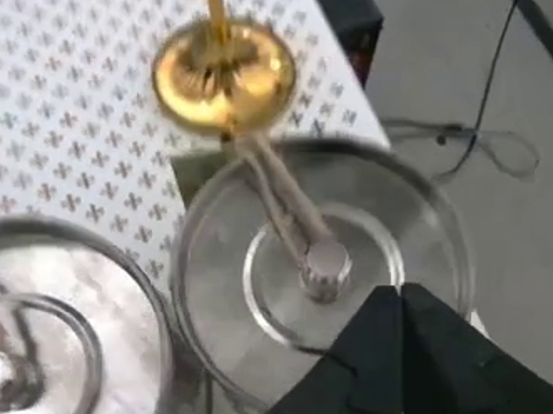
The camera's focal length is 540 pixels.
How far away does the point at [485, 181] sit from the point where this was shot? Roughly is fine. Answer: approx. 134 cm
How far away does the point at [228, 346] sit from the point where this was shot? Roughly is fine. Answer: approx. 13 cm
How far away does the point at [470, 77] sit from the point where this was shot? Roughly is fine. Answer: approx. 147 cm
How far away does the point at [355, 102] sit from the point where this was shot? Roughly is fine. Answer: approx. 26 cm
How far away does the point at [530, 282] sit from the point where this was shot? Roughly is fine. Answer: approx. 123 cm
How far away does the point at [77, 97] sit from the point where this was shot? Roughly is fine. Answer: approx. 26 cm
